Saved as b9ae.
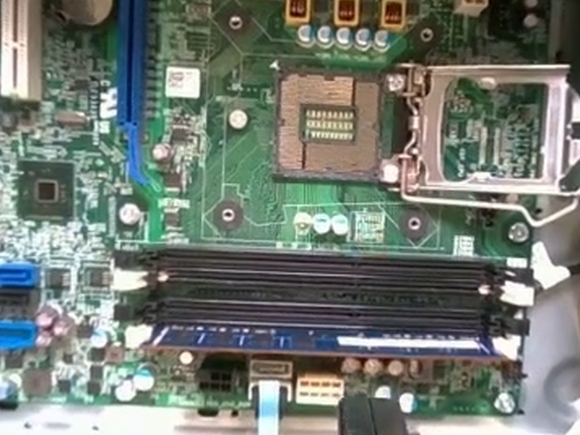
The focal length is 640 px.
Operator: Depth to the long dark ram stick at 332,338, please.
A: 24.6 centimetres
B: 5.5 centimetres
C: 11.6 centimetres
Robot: A: 24.6 centimetres
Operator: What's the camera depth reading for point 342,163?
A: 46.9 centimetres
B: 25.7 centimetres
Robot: B: 25.7 centimetres
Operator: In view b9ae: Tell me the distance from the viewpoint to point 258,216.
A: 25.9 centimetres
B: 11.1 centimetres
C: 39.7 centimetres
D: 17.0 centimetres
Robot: A: 25.9 centimetres
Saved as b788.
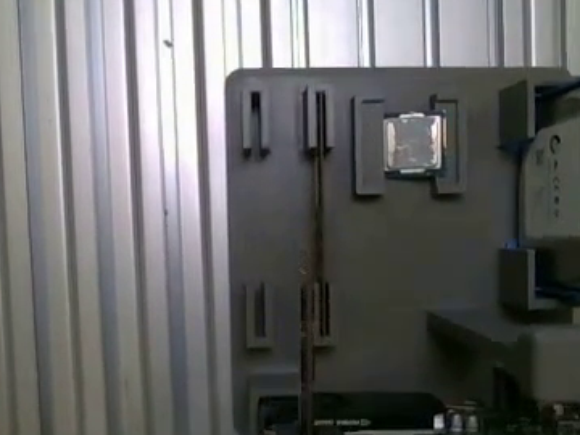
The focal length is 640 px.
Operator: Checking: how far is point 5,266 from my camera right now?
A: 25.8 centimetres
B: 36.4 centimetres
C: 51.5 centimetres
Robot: B: 36.4 centimetres
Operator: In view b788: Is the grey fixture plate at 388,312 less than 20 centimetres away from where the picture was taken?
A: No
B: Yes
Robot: A: No
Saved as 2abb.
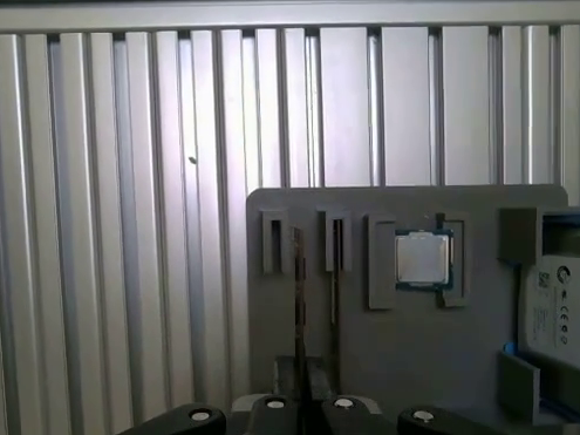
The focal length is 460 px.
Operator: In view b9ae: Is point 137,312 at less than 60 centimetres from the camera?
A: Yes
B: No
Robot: A: Yes
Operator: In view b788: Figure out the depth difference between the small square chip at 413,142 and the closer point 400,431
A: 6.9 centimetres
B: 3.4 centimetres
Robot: A: 6.9 centimetres
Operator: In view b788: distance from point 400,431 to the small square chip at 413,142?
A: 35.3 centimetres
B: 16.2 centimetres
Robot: B: 16.2 centimetres
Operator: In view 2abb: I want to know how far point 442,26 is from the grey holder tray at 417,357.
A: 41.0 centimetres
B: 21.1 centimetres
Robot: B: 21.1 centimetres
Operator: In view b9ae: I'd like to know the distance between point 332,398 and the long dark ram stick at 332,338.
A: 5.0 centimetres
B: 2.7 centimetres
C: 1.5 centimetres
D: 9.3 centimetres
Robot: B: 2.7 centimetres
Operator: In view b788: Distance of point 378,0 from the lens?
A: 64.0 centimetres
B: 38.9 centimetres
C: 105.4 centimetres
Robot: B: 38.9 centimetres
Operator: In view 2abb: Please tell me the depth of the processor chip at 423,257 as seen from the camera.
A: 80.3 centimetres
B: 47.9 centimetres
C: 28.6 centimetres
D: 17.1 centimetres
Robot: C: 28.6 centimetres
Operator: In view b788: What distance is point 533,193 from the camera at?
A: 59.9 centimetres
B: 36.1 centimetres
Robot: B: 36.1 centimetres
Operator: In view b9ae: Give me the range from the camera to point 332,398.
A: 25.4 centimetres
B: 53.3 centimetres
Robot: A: 25.4 centimetres
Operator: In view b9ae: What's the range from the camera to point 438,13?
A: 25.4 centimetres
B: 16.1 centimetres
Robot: A: 25.4 centimetres
